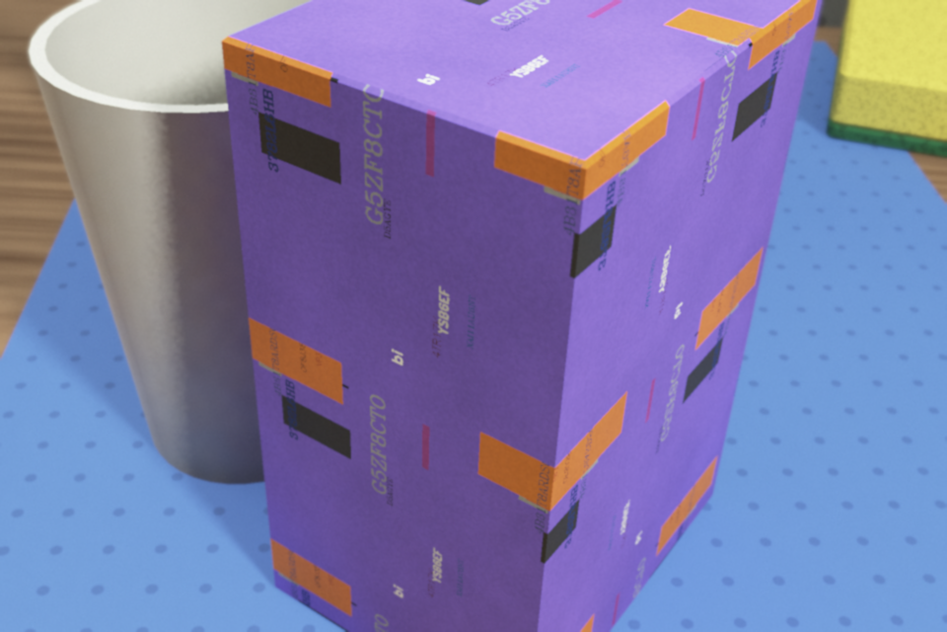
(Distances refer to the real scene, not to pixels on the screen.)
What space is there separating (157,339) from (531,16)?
11.6 cm

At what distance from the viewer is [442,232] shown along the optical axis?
0.570 ft

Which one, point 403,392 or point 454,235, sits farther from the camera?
point 403,392

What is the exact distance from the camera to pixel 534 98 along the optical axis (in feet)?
0.55

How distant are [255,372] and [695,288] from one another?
85 mm

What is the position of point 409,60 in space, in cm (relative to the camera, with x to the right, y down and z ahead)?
(-1.0, -3.9, 17.7)

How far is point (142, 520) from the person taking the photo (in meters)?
0.27

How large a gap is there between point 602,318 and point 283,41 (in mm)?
66

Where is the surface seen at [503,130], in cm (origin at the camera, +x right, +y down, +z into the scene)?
(0.4, -2.6, 15.9)

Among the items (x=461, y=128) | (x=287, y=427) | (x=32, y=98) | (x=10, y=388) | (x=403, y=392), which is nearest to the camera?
(x=461, y=128)

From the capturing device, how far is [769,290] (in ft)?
1.19

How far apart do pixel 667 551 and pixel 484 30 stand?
0.14m

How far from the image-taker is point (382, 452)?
210 millimetres

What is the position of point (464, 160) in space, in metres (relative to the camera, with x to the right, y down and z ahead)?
(-0.001, -0.022, 0.164)

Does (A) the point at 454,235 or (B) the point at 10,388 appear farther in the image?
(B) the point at 10,388

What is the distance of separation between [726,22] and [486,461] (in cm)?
8.5

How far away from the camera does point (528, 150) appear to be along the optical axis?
157mm

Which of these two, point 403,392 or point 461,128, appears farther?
point 403,392

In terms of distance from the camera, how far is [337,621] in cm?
24.9

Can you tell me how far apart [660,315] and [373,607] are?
0.292 ft

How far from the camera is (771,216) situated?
0.24 m

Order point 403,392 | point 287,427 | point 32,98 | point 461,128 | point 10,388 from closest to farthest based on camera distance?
point 461,128 < point 403,392 < point 287,427 < point 10,388 < point 32,98

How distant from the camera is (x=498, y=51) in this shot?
18.1cm
